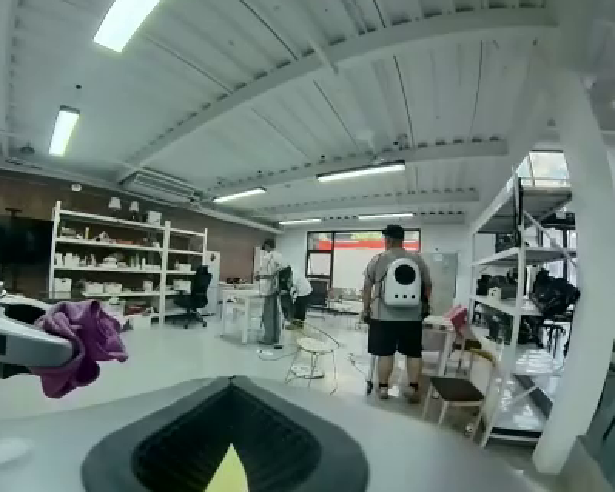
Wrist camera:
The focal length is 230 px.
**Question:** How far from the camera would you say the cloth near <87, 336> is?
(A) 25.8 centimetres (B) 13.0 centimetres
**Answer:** (B)

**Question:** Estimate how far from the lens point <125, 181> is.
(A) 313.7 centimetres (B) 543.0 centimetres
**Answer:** (A)

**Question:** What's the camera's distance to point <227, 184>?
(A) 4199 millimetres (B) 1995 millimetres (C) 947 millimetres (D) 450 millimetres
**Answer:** (A)

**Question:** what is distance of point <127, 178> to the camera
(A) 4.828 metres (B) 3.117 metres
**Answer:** (B)

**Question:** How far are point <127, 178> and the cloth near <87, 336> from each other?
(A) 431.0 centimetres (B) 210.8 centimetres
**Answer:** (A)

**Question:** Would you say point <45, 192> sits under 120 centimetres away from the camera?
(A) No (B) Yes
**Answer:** (A)

